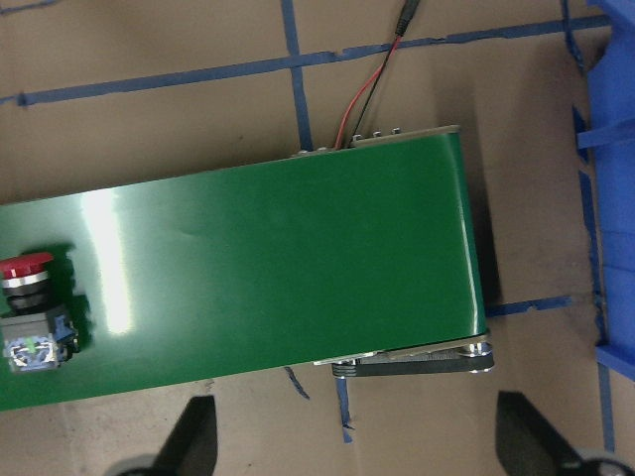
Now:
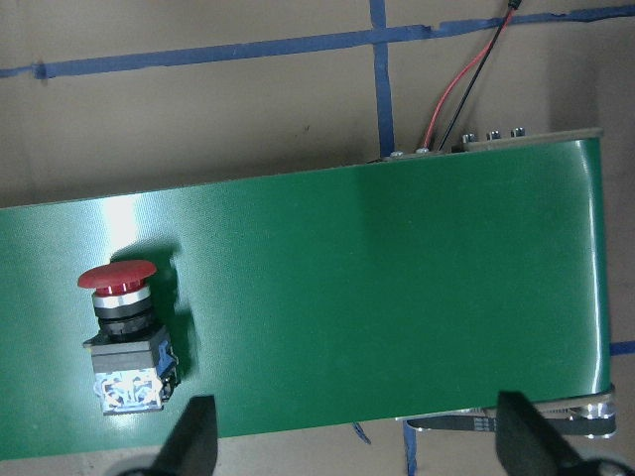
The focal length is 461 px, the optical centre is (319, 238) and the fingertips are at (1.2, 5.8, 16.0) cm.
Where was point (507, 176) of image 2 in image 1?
[387, 166]
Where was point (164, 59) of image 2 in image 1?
[122, 87]
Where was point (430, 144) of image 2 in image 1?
[341, 145]
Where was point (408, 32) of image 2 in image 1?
[317, 57]
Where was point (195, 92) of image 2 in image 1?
[148, 112]
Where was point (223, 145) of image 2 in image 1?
[172, 154]
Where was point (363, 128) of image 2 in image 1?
[286, 136]
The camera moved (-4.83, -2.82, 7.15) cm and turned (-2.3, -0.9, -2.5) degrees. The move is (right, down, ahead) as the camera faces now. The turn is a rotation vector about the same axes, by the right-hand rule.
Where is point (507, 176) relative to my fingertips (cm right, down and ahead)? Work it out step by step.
Match in image 1: (387, 166)
Lens distortion: small
With the camera's turn undone = (387, 166) rotated by (2.3, 0.9, 2.5) degrees = (398, 150)
Shift in x = 398 - 507 = -109 px
Pixels from centre = 398 - 319 = 79 px
Depth = (focal length * move right - pixels from centre * move ahead) / shift = (461 * (-4.83) - 79 * 7.15) / (-109) = (-2226.63 - 564.85) / (-109) = -2791.48 / (-109) = 25.6 cm
Right of the camera = (x - centre x) * depth / focal length = (507 - 319) * 25.6 / 461 = 10.4 cm
Down from the camera = (y - centre y) * depth / focal length = (176 - 238) * 25.6 / 461 = -3.4 cm
From the fingertips = (right, down, depth) - fingertips = (10.4, -3.4, 25.6) - (1.2, 5.8, 16.0) = (9.2, -9.2, 9.6) cm
Between the fingers? no
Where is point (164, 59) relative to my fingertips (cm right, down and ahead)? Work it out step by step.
Match in image 1: (122, 87)
Lens distortion: small
With the camera's turn undone = (122, 87) rotated by (2.3, 0.9, 2.5) degrees = (135, 59)
Shift in x = 135 - 164 = -29 px
Pixels from centre = 135 - 319 = -184 px
Depth = (focal length * move right - pixels from centre * move ahead) / shift = (461 * (-4.83) - (-184) * 7.15) / (-29) = (-2226.63 - (-1315.6)) / (-29) = -911.03 / (-29) = 31.4 cm
Right of the camera = (x - centre x) * depth / focal length = (164 - 319) * 31.4 / 461 = -10.6 cm
Down from the camera = (y - centre y) * depth / focal length = (59 - 238) * 31.4 / 461 = -12.2 cm
From the fingertips = (right, down, depth) - fingertips = (-10.6, -12.2, 31.4) - (1.2, 5.8, 16.0) = (-11.8, -18.0, 15.4) cm
Between the fingers? no
